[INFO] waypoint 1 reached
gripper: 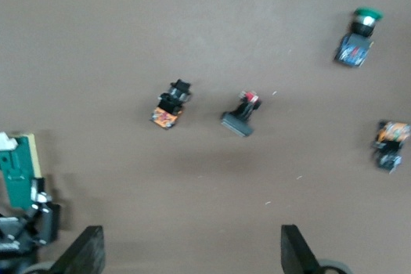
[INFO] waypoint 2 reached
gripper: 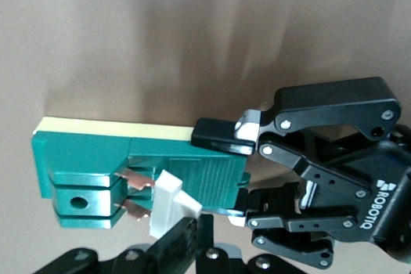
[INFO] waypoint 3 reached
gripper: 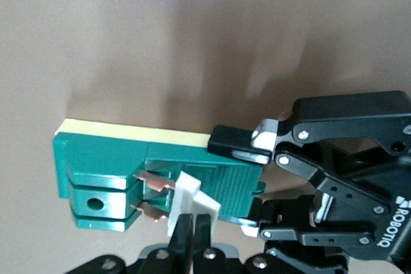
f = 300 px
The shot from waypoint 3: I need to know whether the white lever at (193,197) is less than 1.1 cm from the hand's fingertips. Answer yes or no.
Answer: No.
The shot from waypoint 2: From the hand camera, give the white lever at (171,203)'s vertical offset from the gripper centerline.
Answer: Just 2.2 cm up.
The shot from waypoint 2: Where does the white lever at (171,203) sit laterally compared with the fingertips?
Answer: Best guess: 1.0 cm to the left.
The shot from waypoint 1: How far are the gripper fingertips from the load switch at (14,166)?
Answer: Close to 42.9 cm.
